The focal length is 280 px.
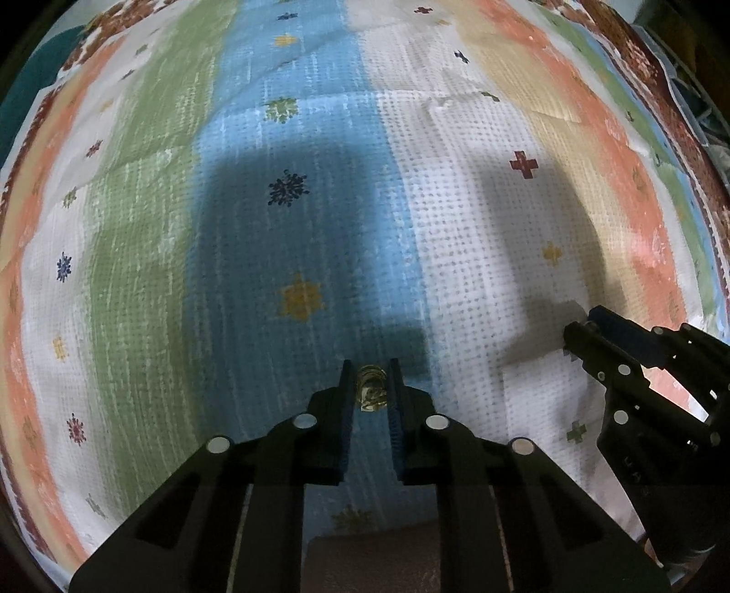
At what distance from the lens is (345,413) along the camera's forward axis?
8.3 centimetres

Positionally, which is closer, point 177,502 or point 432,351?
point 177,502

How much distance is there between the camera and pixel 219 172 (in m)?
0.130

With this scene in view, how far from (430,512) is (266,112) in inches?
9.77

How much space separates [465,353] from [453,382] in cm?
1.5

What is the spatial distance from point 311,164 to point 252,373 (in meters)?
0.109

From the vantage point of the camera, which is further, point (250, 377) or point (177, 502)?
point (250, 377)

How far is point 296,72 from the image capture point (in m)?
0.141

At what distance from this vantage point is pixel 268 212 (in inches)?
5.13

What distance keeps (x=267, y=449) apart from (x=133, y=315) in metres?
0.118

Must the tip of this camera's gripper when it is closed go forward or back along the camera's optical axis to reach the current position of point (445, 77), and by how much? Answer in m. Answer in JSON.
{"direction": "forward", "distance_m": 0.019}

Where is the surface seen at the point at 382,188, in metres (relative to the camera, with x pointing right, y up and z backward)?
(0.006, 0.057, -0.134)

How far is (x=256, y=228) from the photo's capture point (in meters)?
0.129

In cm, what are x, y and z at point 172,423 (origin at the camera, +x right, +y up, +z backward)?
(-10.0, -6.2, -10.6)

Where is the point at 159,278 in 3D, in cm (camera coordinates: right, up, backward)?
(-11.2, 1.2, -11.8)

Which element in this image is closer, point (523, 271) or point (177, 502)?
point (177, 502)

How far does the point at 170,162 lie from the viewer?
12.8 centimetres

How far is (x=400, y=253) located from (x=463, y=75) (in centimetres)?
15.9

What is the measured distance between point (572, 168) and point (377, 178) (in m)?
0.150

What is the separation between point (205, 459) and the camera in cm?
5.5

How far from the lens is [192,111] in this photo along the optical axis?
0.134m

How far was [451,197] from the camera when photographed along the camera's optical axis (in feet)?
0.447

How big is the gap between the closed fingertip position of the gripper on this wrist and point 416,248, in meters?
0.064

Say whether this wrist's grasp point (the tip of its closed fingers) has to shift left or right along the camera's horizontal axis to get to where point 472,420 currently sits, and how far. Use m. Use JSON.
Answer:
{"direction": "right", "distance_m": 0.051}

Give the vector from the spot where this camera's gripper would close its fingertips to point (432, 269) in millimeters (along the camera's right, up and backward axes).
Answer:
(30, 50, -1)
